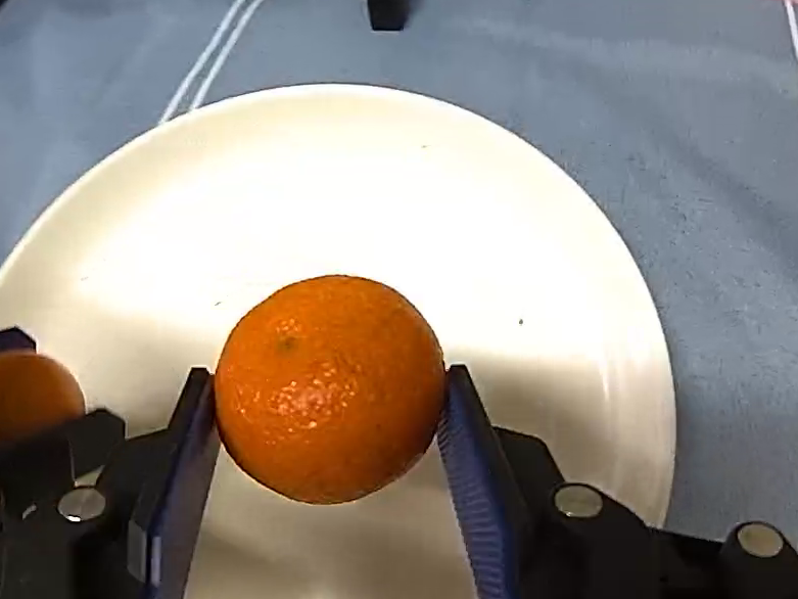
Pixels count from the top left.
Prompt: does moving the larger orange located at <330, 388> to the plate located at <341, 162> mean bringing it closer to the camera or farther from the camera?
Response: farther

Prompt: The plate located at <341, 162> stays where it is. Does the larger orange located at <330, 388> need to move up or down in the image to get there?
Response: up

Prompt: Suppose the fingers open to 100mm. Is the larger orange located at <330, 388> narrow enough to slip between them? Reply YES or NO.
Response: YES

